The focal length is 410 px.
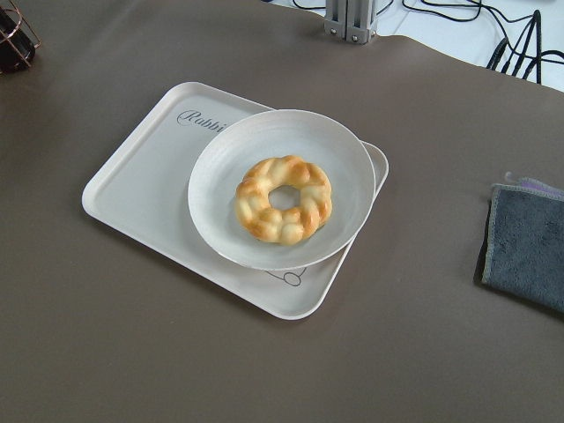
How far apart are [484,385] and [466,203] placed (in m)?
0.178

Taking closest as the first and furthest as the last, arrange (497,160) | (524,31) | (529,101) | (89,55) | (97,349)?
(97,349)
(497,160)
(529,101)
(89,55)
(524,31)

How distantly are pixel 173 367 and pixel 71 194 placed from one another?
25.0 cm

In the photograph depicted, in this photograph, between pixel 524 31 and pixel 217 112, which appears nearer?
pixel 217 112

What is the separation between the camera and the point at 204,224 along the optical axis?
1.409ft

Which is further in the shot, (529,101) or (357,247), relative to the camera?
(529,101)

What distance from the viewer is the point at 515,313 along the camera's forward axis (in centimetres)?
37.1

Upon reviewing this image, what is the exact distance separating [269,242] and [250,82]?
243 millimetres

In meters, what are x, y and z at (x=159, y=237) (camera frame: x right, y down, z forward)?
(-0.136, 0.030, 0.446)

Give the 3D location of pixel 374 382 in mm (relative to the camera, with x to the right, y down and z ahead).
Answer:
(80, 150, 355)

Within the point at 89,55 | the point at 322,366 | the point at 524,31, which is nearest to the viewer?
the point at 322,366

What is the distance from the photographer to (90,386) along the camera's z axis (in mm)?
379

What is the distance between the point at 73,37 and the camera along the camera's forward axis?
63.8cm

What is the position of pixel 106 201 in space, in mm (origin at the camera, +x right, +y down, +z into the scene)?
(-207, -10, 477)

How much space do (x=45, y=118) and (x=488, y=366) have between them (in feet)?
1.978

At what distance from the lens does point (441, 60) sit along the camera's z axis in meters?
0.528

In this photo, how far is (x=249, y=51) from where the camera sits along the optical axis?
576mm

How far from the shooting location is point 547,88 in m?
0.489

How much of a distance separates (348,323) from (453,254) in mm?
126

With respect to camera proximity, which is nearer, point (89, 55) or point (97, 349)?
point (97, 349)

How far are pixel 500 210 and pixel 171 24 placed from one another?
52.9cm

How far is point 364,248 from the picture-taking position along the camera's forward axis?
416 millimetres

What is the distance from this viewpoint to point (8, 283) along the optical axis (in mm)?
440
